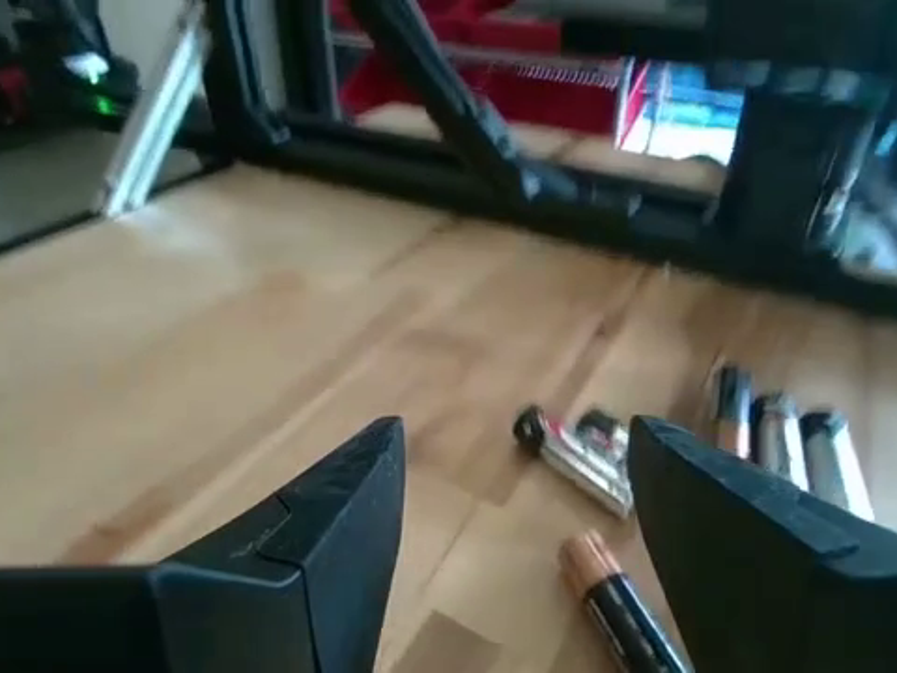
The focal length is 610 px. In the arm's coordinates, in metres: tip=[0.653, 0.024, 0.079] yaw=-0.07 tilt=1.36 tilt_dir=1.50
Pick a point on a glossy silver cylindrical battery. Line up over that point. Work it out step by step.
Glossy silver cylindrical battery: at (832, 458)
Where the gripper would land: (498, 667)
Gap right in the image ≈ 0.108 m
Gap up in the image ≈ 0.060 m
Image right, in the arm's axes = (cos(yaw), sin(yaw)) = (cos(-0.07), sin(-0.07)) = (0.998, -0.070)
Image up, in the arm's axes = (-sin(yaw), cos(yaw)) = (0.070, 0.998)
Move = gap right × image right + gap up × image up = 0.108 × (0.998, -0.070) + 0.060 × (0.070, 0.998) = (0.112, 0.052) m
Goal = tip + move = (0.653, 0.024) + (0.112, 0.052) = (0.765, 0.076) m
Length of the move = √(0.112² + 0.052²) = 0.123 m
Lined up before moving (within 0.02 m)? 0.123 ≥ 0.02, so no
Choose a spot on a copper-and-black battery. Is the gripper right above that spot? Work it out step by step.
Copper-and-black battery: at (731, 382)
Where the gripper would land: (498, 667)
Gap right in the image ≈ 0.088 m
Gap up in the image ≈ 0.097 m
Image right, in the arm's axes = (cos(yaw), sin(yaw)) = (cos(-0.07), sin(-0.07)) = (0.998, -0.070)
Image up, in the arm's axes = (-sin(yaw), cos(yaw)) = (0.070, 0.998)
Move = gap right × image right + gap up × image up = 0.088 × (0.998, -0.070) + 0.097 × (0.070, 0.998) = (0.095, 0.091) m
Goal = tip + move = (0.653, 0.024) + (0.095, 0.091) = (0.748, 0.115) m
Length of the move = √(0.095² + 0.091²) = 0.132 m
Lined up (within 0.02 m)? 0.132 ≥ 0.02, so no
